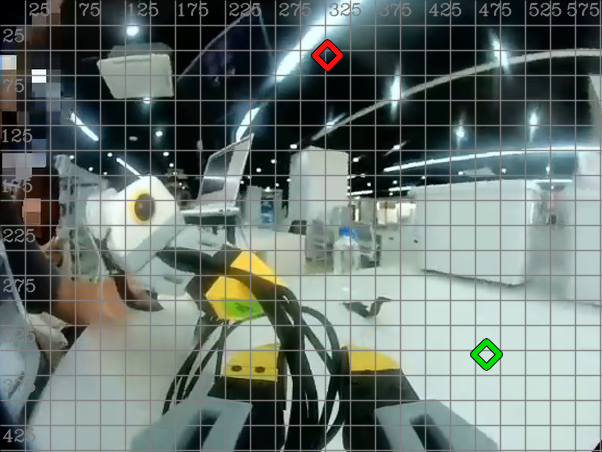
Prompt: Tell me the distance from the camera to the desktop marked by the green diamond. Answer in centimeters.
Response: Roughly 18.2 centimeters.

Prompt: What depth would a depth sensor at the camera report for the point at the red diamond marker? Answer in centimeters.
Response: Roughly 231.6 centimeters.

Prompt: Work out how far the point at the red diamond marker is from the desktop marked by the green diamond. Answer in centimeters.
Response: Roughly 311.4 centimeters.

